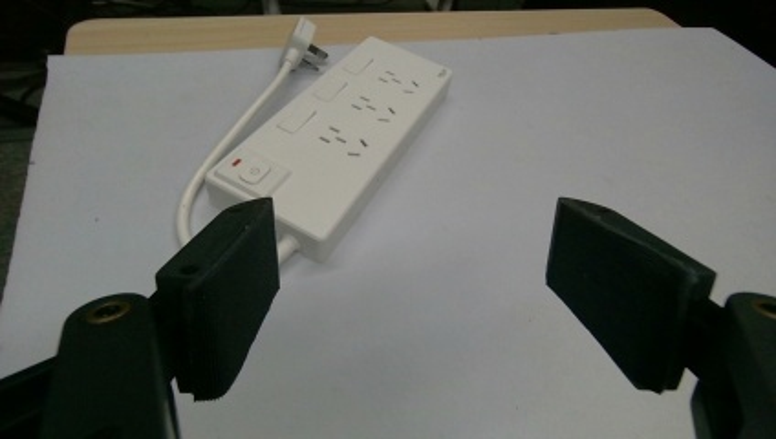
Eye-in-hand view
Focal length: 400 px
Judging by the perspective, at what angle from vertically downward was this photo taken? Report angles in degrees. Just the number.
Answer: 38
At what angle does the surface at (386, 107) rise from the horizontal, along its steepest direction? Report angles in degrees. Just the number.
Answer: 1
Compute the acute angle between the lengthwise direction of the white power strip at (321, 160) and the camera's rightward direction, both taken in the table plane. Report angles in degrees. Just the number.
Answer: 63
